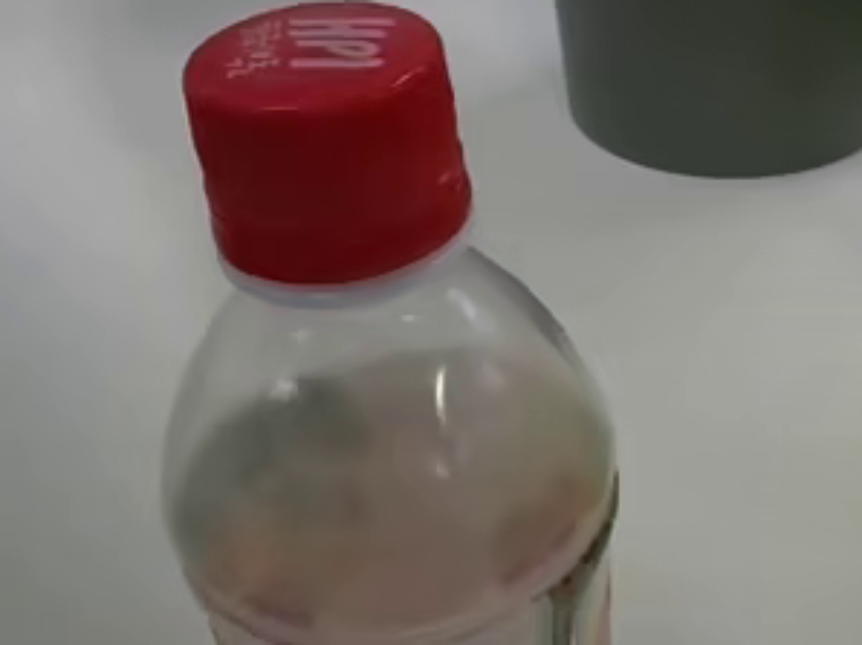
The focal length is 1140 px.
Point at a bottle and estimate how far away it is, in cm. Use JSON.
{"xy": [409, 556], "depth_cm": 14.5}
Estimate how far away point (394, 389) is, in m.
0.139
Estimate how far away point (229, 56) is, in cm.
12.7
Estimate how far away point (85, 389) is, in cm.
42.5
